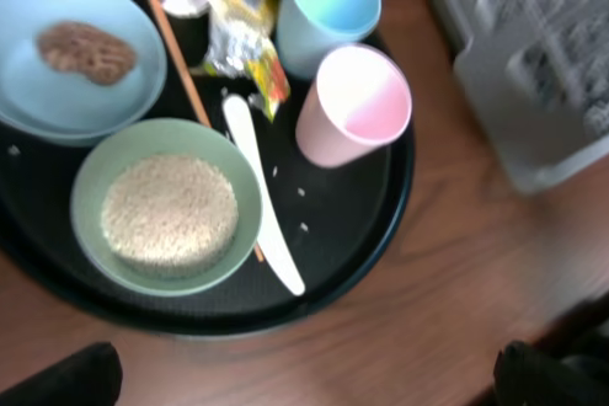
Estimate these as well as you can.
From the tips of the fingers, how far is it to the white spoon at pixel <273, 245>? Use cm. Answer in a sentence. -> The distance from the fingertips to the white spoon at pixel <273, 245> is 23.7 cm.
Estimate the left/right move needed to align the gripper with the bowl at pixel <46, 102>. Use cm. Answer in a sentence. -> I need to move sideways to line up with the bowl at pixel <46, 102>, and the move is 19.4 cm to the left.
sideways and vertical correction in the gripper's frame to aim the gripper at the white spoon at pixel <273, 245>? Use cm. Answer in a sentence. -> The in-plane displacement from the gripper axis to the white spoon at pixel <273, 245> amounts to 3.0 cm to the left and 9.1 cm down.
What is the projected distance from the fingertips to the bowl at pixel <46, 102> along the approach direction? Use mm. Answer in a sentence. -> The fingertips would come level with the bowl at pixel <46, 102> after a forward move of 227 mm.
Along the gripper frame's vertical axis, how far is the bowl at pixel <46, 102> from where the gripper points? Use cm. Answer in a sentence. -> In the gripper frame, the vertical correction needed to align with the bowl at pixel <46, 102> is 2.3 cm up.
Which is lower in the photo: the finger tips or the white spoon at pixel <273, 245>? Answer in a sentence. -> In the photo, the finger tips appear lower than the white spoon at pixel <273, 245>.
